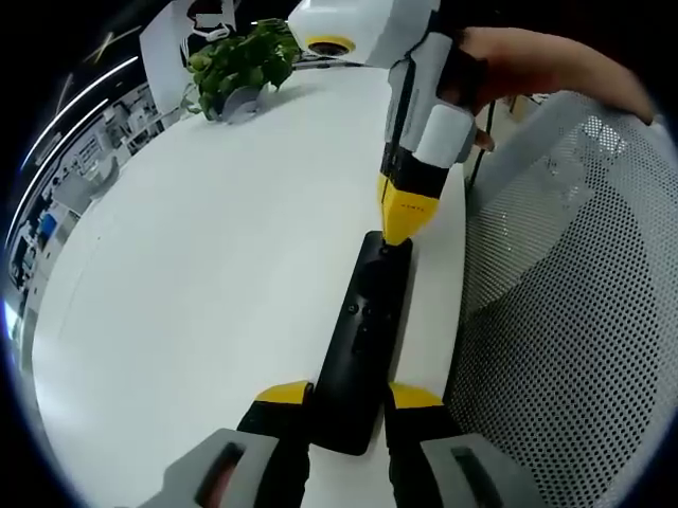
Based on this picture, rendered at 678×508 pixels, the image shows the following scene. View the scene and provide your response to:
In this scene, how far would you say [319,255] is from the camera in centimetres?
17.9

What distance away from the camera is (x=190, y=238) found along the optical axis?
197 mm

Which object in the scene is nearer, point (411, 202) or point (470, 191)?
point (411, 202)

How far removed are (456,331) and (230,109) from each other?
587 mm

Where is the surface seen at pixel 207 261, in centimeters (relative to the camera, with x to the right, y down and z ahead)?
(-13.5, -0.9, 17.9)

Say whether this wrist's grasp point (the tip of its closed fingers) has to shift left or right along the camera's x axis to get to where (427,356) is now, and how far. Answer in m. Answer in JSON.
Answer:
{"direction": "right", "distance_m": 0.053}

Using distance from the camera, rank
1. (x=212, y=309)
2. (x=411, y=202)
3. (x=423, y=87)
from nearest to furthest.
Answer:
(x=423, y=87), (x=411, y=202), (x=212, y=309)

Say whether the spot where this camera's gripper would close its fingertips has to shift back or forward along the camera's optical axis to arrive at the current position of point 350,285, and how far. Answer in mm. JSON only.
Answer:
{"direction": "forward", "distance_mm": 21}

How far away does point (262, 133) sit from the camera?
0.329m

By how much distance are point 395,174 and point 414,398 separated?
0.112 m

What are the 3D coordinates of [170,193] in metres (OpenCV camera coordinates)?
(-0.291, -0.127, 0.255)

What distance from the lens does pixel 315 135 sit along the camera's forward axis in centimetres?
30.3

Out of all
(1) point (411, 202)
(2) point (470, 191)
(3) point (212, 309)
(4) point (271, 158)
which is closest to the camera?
(1) point (411, 202)

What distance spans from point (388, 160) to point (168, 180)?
0.397m

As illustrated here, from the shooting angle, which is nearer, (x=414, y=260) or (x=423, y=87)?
(x=423, y=87)

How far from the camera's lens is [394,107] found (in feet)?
0.375

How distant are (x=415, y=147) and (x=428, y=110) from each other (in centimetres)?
2.0

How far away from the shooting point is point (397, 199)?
0.385 feet

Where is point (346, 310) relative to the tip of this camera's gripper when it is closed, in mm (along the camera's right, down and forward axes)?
(0, -28, 4)

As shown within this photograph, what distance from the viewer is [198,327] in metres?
0.146

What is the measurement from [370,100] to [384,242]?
0.478 m

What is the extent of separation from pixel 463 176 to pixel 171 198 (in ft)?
1.377

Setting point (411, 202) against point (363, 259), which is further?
point (363, 259)

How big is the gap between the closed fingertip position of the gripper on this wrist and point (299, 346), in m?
0.036

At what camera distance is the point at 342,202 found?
8.35 inches

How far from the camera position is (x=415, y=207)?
0.393 ft

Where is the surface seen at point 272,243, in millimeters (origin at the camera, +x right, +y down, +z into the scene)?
(-68, -24, 187)
